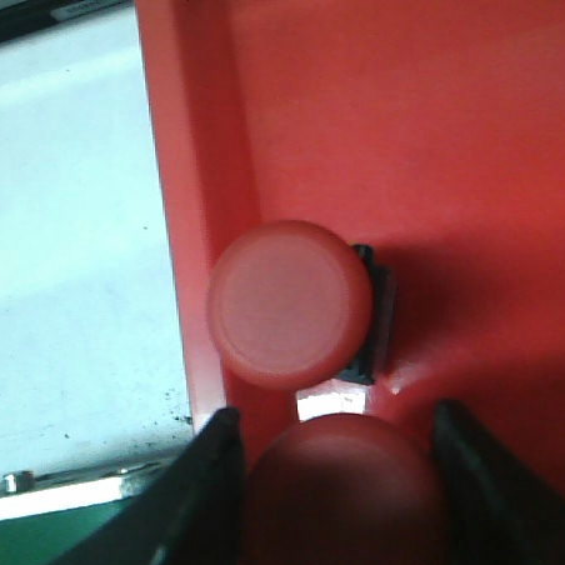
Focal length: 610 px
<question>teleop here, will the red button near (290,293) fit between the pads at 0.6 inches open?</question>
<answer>no</answer>
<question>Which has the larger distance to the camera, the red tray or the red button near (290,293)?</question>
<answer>The red tray, I'd say.</answer>
